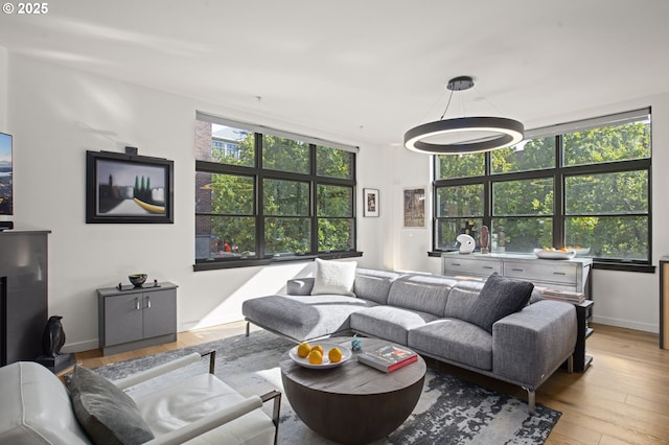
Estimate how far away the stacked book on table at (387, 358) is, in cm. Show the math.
Edge pixels: (357, 355), (418, 357)
True span ≈ 39.6 cm
Span in pixels = √((418 − 357)² + (357 − 355)²) = 61 px
Focal length ≈ 370 px
Depth = focal length × true span / span in pixels = 370 × 39.6 / 61 = 240.2 cm
